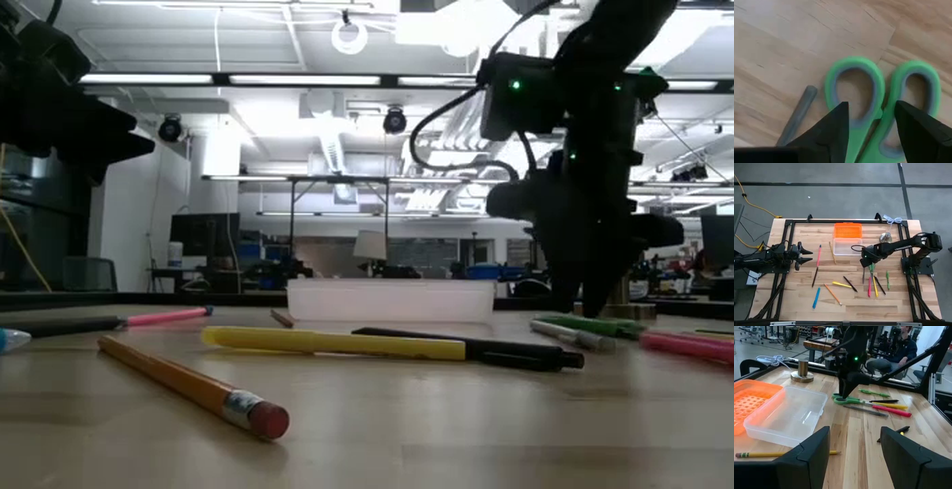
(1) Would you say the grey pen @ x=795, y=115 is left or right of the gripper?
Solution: left
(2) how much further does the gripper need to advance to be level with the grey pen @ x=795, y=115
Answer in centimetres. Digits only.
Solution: 1.5
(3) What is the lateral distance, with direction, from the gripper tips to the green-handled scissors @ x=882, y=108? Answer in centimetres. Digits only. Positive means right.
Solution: +0.8
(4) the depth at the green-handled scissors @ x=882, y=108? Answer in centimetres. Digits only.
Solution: 12.2
